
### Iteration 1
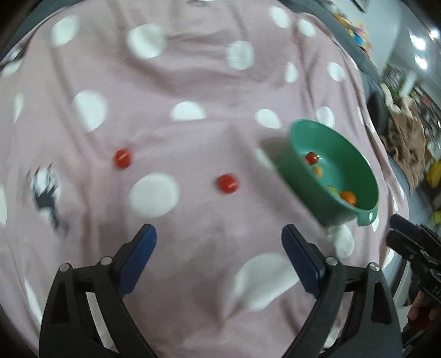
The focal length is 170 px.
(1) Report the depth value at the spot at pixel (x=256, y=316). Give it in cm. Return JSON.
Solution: {"value_cm": 12.2}
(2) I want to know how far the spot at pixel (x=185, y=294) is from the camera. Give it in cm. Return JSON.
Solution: {"value_cm": 14.3}
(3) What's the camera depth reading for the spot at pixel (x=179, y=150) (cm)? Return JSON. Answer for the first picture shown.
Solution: {"value_cm": 27.5}

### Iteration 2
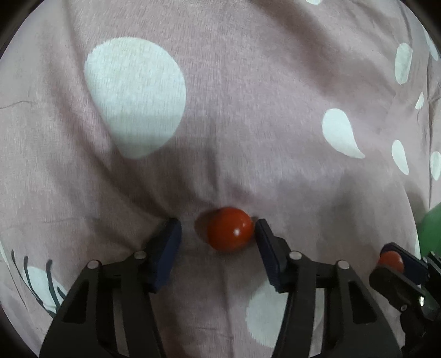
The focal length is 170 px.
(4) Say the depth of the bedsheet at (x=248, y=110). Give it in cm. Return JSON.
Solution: {"value_cm": 10.6}
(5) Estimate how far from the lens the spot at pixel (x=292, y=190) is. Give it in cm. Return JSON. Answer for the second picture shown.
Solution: {"value_cm": 11.3}
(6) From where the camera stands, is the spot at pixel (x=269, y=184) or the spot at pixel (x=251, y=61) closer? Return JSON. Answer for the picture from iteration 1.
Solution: {"value": "spot at pixel (x=269, y=184)"}
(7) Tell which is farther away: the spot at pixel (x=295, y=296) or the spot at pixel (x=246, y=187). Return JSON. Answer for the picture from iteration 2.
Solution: {"value": "spot at pixel (x=246, y=187)"}
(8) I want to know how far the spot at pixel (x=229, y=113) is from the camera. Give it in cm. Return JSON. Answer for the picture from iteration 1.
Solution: {"value_cm": 36.7}
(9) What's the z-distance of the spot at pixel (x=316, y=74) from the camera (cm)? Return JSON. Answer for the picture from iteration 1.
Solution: {"value_cm": 38.3}
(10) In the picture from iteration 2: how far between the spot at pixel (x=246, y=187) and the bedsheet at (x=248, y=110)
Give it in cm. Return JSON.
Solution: {"value_cm": 5.1}
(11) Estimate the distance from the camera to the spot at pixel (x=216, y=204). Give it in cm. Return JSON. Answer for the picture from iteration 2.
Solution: {"value_cm": 10.8}
